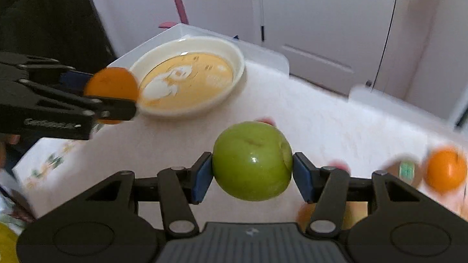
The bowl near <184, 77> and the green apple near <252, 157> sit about 31 centimetres from each other.
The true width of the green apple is 4 centimetres.
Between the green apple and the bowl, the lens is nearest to the green apple.
